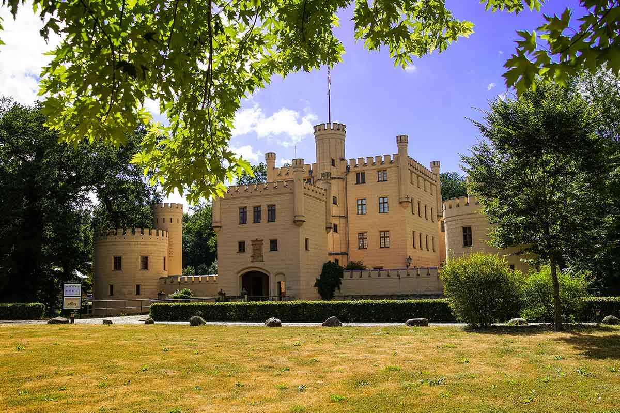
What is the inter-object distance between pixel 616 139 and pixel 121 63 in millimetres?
30161

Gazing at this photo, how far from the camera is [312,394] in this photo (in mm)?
10031

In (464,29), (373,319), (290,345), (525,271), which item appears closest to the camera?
(464,29)

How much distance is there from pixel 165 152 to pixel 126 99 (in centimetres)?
199

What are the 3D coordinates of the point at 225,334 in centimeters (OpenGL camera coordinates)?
(-313, -475, -1981)

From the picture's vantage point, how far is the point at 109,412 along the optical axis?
8758 mm

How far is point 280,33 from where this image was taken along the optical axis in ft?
25.8

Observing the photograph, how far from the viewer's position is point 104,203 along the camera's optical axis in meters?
44.1

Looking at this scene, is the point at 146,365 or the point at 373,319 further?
the point at 373,319

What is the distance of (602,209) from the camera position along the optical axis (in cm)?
2519

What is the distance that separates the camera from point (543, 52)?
3.99m

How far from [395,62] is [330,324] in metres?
16.1

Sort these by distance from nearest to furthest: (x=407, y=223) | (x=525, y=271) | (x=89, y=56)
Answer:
(x=89, y=56) → (x=525, y=271) → (x=407, y=223)

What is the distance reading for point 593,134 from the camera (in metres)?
19.1

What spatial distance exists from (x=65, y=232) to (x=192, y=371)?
87.8ft

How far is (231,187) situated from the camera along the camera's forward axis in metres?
39.9

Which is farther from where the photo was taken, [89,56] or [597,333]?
[597,333]

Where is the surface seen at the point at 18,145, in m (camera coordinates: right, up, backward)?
(-19.99, 4.18, -36.59)

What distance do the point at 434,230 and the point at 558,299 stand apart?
1328 inches

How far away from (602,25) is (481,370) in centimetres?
967

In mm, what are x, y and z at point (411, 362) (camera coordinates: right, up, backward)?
(2465, -3808, -13031)

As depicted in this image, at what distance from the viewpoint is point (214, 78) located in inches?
283

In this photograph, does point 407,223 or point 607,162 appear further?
point 407,223
